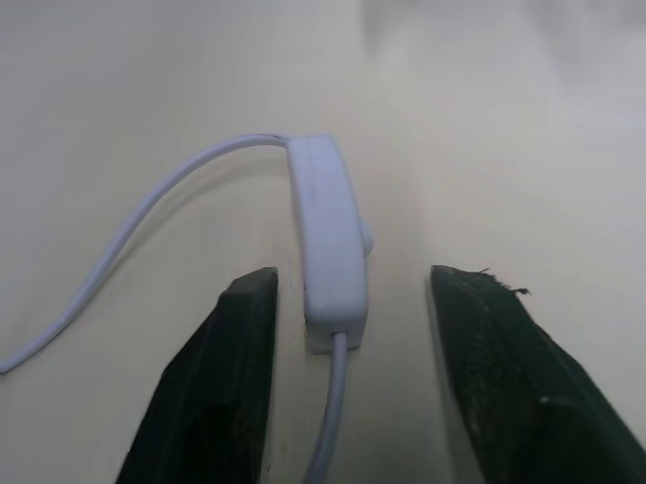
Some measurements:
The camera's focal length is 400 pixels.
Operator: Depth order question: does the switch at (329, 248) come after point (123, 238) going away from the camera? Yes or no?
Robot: No
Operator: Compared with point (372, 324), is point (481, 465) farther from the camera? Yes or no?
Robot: No
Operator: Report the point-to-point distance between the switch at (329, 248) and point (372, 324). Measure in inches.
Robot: 1.1
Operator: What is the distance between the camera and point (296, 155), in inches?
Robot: 4.2
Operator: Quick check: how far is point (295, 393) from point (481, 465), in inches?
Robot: 1.7
